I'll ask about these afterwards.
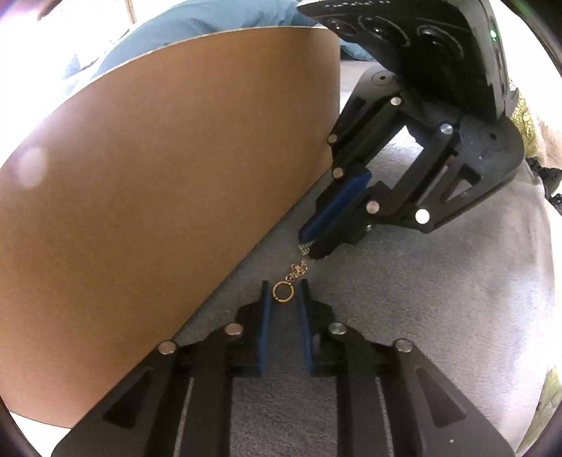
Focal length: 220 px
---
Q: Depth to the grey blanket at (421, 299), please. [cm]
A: Approximately 9.3 cm.
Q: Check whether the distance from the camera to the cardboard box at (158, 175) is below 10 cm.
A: Yep
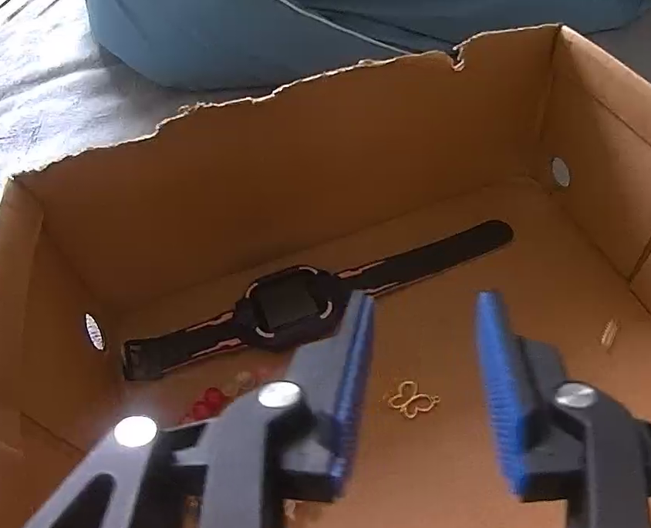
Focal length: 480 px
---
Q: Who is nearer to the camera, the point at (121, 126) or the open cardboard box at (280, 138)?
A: I'd say the open cardboard box at (280, 138).
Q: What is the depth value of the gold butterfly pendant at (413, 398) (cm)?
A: I'd estimate 21.9 cm.
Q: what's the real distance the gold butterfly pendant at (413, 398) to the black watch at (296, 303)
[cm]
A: roughly 7.6 cm
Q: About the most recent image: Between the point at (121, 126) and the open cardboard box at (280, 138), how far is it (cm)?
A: Around 24.4 cm.
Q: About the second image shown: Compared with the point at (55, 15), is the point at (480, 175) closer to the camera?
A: Yep
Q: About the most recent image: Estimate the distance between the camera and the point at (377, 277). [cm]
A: The camera is 25.9 cm from the point at (377, 277).
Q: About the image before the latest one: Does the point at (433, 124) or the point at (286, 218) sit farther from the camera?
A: Farther: the point at (286, 218)
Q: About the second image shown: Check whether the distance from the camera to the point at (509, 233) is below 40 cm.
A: Yep
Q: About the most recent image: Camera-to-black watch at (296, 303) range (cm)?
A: It's 24.6 cm away.
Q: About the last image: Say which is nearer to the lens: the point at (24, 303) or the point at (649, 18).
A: Closer: the point at (24, 303)
